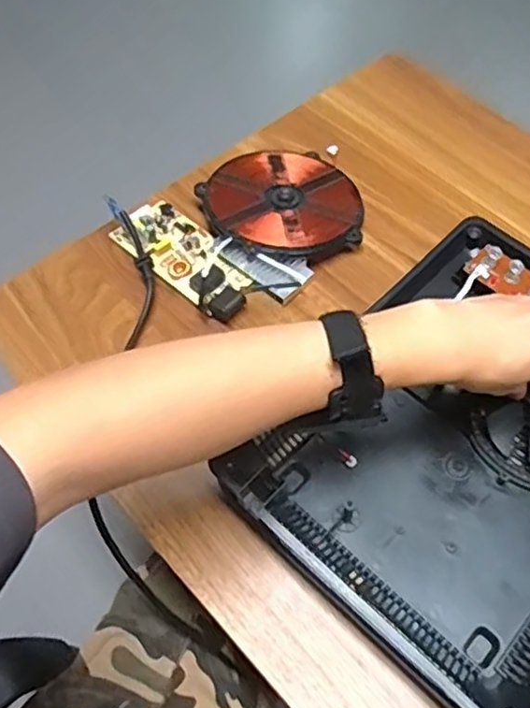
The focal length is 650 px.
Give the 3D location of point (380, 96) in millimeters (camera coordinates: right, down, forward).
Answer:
(137, -304, 755)

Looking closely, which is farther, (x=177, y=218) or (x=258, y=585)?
(x=177, y=218)

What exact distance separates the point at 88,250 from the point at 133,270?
50mm

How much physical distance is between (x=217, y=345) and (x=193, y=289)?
0.259m

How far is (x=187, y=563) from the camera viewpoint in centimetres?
50.2

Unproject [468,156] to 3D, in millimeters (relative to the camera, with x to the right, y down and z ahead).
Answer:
(230, -222, 711)

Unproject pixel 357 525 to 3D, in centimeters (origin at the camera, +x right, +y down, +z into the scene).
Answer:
(7.0, 12.9, 48.6)

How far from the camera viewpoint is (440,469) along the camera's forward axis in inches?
19.94

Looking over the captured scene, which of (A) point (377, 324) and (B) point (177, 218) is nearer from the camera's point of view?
(A) point (377, 324)

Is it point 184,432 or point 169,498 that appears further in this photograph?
point 169,498

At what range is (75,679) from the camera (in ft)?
2.031

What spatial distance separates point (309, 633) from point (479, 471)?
0.581 ft

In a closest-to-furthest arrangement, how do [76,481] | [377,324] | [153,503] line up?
1. [76,481]
2. [377,324]
3. [153,503]

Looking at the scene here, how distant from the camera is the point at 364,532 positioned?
0.484 metres

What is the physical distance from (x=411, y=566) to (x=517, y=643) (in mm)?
87

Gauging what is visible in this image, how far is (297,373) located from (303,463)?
170 mm

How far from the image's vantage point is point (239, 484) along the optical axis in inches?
18.70

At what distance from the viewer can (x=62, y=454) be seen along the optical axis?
1.078ft

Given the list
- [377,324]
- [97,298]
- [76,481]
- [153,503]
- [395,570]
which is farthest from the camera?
[97,298]

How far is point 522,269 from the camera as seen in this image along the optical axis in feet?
1.808

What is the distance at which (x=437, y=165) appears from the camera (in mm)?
711

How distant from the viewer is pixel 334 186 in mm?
671

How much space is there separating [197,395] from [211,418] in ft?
0.050
